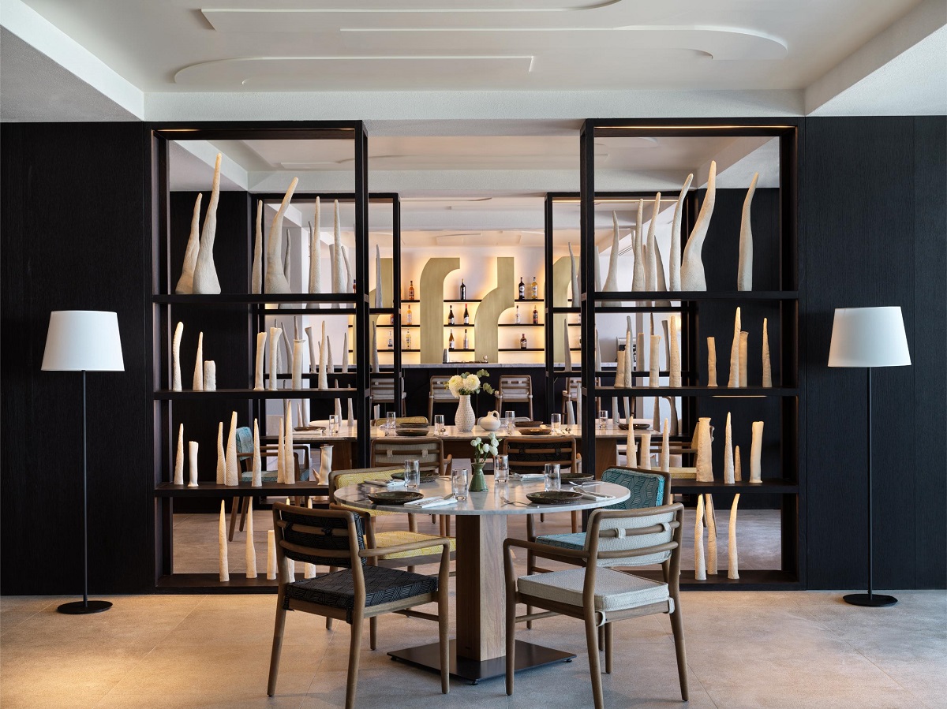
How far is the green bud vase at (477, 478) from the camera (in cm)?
416.0
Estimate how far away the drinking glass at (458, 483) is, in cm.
418.4
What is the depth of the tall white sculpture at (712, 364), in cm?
600.8
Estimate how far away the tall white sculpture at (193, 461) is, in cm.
560.5
